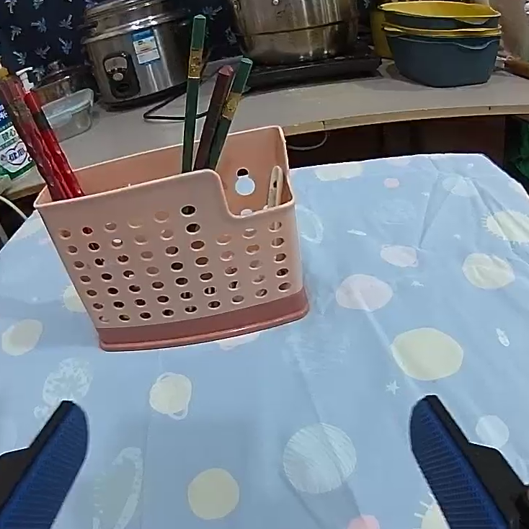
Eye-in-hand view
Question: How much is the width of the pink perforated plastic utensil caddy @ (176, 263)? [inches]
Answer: 6.9 inches

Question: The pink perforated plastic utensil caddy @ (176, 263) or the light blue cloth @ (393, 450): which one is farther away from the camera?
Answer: the pink perforated plastic utensil caddy

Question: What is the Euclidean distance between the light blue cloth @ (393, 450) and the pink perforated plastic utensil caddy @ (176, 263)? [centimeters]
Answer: 19.9 centimeters

